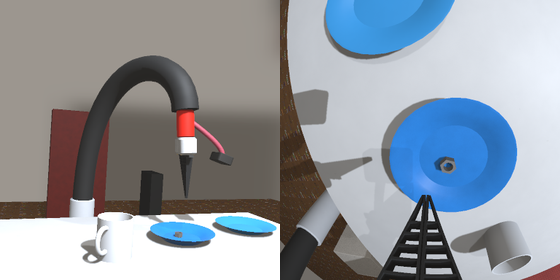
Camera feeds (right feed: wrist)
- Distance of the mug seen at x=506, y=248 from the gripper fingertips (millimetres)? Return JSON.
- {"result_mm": 210}
